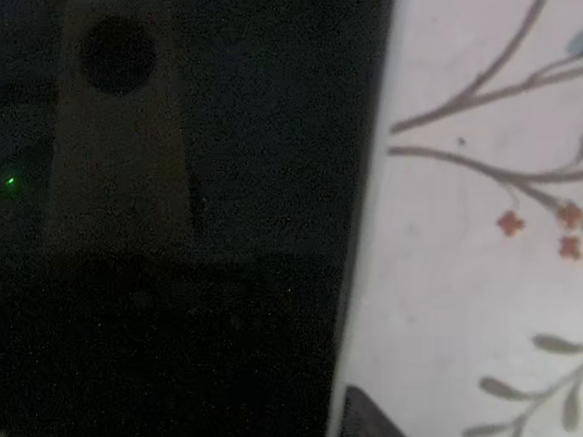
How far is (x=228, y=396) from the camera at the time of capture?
0.101 m

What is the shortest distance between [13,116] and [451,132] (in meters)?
0.073

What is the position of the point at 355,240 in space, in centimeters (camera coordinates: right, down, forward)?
(0.9, 0.3, 10.4)

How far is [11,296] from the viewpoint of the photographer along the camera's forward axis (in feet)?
0.281

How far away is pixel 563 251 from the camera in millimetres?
118

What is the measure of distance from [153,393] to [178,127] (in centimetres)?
4.1

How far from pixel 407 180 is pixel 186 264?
0.040 meters

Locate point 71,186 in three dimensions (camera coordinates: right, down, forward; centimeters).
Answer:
(-3.4, -0.4, 8.5)

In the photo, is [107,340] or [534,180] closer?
[107,340]

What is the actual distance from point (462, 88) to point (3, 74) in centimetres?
7.6

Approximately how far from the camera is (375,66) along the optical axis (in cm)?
9.8

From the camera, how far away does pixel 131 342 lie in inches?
3.68

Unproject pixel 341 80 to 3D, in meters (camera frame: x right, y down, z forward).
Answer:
(0.007, -0.021, 0.096)

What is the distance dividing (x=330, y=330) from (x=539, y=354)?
38 mm

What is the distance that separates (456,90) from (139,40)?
54 mm

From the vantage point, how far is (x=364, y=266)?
0.109 meters

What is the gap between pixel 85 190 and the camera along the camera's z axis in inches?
3.38

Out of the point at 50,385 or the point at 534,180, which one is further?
the point at 534,180

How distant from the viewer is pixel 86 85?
8.2cm

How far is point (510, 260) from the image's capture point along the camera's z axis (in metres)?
0.116
